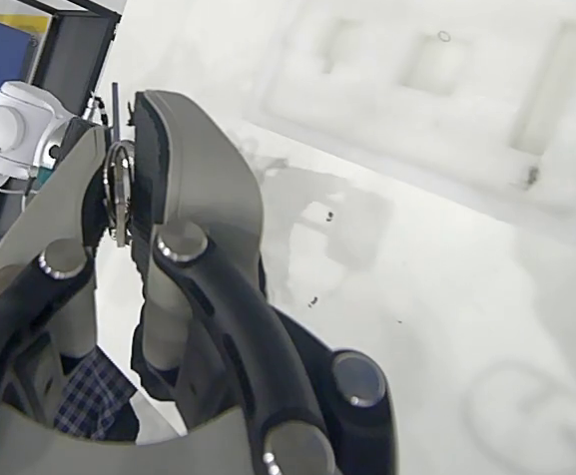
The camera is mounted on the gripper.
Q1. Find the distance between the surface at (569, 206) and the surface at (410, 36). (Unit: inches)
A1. Approx. 7.2 in

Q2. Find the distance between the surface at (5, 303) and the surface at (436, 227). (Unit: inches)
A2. Approx. 16.2 in

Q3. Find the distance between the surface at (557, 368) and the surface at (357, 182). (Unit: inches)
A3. Approx. 7.9 in

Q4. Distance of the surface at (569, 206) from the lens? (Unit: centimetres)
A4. Approx. 36.9 cm

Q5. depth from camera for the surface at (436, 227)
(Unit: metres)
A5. Approx. 0.449 m

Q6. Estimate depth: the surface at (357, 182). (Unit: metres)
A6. Approx. 0.487 m

